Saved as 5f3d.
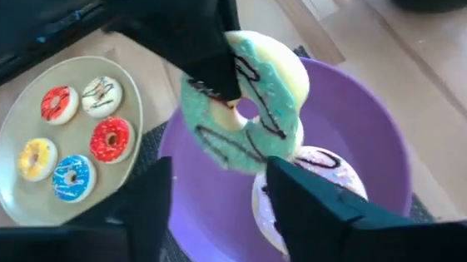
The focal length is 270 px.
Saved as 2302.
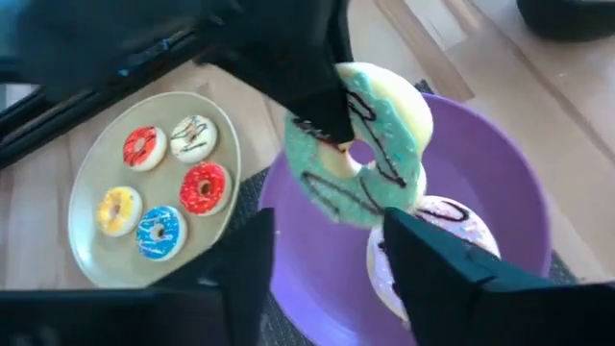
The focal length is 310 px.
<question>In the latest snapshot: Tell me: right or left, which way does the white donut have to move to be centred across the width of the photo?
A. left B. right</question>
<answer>A. left</answer>
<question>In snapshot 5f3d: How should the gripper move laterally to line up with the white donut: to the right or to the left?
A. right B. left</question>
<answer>A. right</answer>
